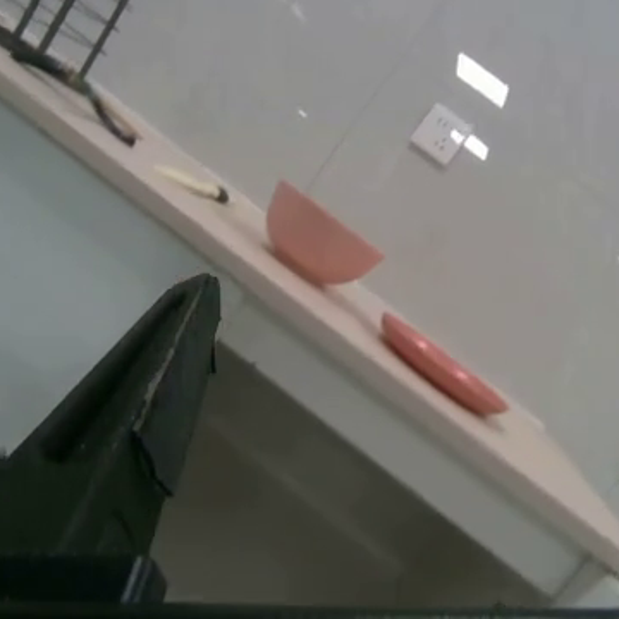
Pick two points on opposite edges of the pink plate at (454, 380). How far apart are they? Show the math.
Real size ~ 14.9 cm
Edge pixels: (382, 324), (497, 414)
Size in pixels = sqrt((497 - 382)**2 + (414 - 324)**2) = 146 px
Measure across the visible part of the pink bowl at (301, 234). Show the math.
Real size ~ 12.1 cm
Edge pixels: (269, 210), (358, 277)
Size in pixels = sqrt((358 - 269)**2 + (277 - 210)**2) = 111 px
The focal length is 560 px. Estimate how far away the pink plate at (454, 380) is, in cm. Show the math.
Distance = focal length * real size / size in pixels = 560 * 14.9 / 146 = 57.2 cm
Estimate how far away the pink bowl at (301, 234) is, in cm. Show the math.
Distance = focal length * real size / size in pixels = 560 * 12.1 / 111 = 61.0 cm
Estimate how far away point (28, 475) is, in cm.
7.2
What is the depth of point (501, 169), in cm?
101.8
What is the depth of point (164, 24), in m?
1.09
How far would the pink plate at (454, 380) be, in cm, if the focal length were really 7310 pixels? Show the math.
Distance = focal length * real size / size in pixels = 7310 * 14.9 / 146 = 746.0 cm
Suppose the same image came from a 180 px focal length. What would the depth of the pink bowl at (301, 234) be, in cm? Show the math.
Distance = focal length * real size / size in pixels = 180 * 12.1 / 111 = 19.6 cm
